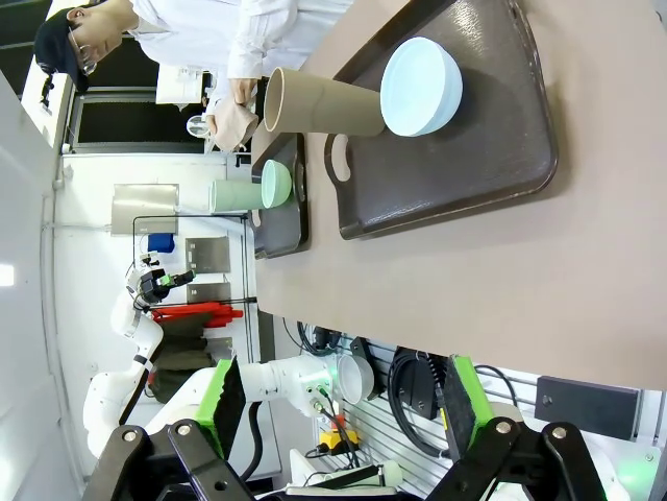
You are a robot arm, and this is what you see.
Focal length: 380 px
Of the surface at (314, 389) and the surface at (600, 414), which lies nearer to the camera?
surface at (600, 414)
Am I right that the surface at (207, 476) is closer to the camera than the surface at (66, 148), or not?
yep
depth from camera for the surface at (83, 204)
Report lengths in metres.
3.7
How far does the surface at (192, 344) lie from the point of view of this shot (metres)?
4.1
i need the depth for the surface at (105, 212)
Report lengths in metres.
3.8
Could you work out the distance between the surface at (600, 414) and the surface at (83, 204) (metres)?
4.8
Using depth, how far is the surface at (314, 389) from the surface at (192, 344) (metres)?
3.5
